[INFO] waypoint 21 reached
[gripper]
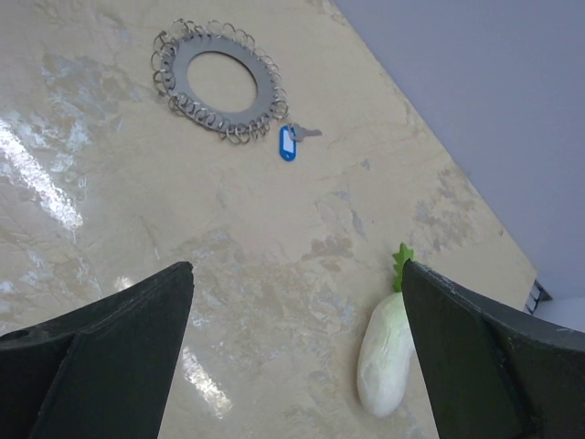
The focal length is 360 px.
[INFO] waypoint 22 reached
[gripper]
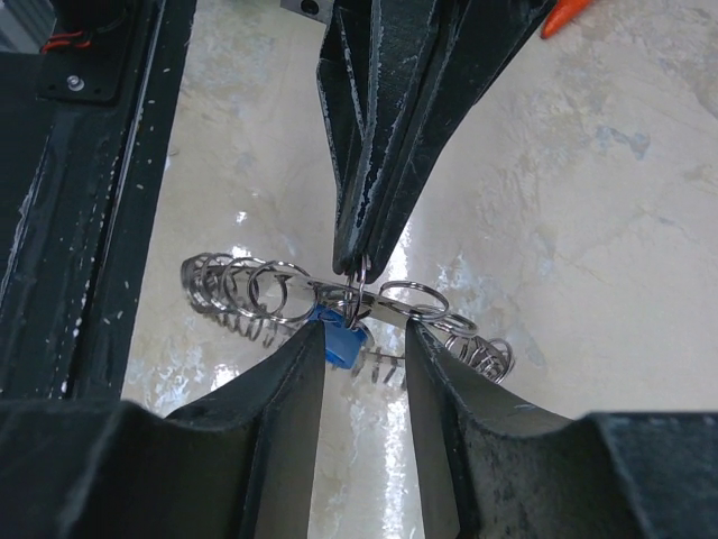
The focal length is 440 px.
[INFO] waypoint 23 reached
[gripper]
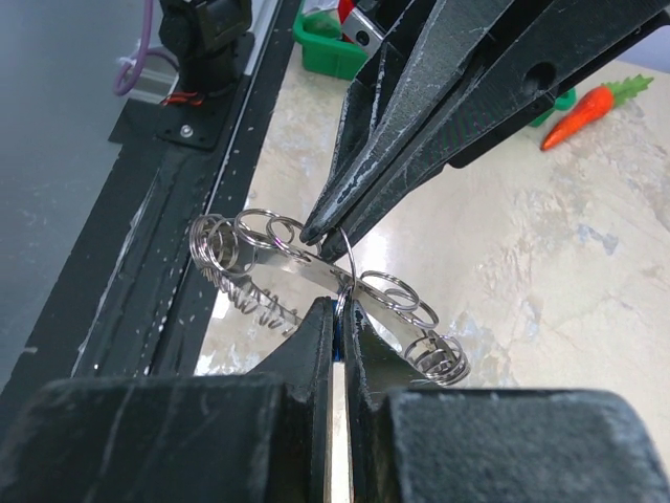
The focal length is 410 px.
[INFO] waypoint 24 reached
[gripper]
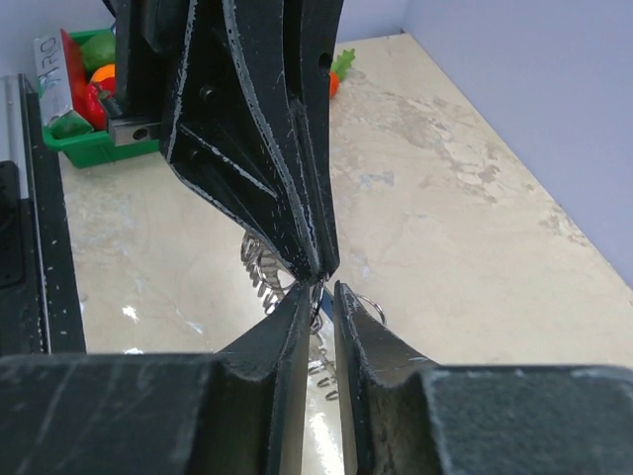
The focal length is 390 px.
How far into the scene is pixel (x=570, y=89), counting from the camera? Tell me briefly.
Looks like 564 mm.
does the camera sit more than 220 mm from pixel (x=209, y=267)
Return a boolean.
true
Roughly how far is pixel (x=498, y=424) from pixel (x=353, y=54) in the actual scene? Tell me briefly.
Just about 768 mm.
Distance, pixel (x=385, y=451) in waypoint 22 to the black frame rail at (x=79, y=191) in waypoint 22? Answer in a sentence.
I get 338 mm.
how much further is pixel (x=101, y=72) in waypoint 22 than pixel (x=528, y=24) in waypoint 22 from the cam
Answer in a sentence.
I'd say 302 mm.
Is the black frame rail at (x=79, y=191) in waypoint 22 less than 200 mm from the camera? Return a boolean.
false
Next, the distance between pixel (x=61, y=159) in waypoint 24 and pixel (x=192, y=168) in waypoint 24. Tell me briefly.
Around 526 mm.
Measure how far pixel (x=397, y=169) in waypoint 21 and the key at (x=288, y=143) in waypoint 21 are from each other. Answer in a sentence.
I'd say 178 mm.
